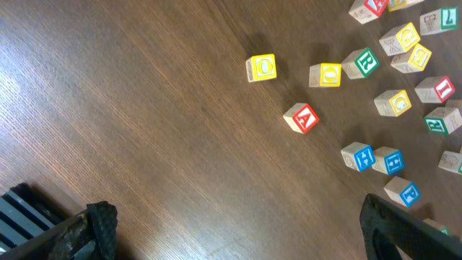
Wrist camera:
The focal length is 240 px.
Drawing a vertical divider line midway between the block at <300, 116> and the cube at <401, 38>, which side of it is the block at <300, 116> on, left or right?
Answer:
left
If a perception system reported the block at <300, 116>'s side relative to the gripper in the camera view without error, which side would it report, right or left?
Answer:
right
